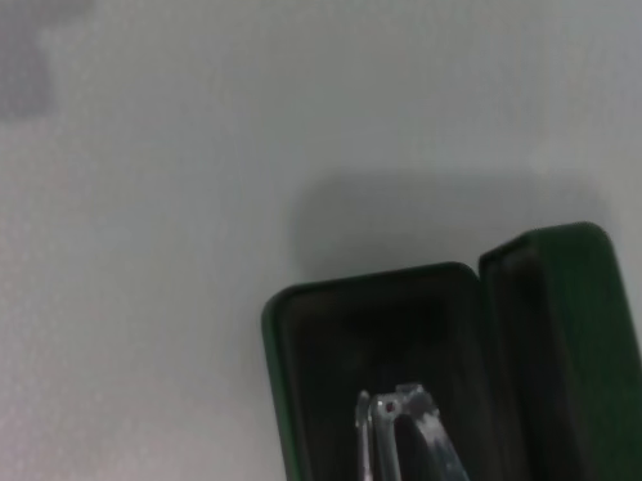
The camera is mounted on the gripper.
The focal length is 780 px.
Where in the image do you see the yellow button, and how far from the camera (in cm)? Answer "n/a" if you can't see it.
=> n/a
Guess how far the spot at 46,477 is from the lens. [cm]
=> 20.1 centimeters
The spot at 458,255 — depth in cm?
=> 24.7 centimeters
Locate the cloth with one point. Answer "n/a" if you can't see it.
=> n/a
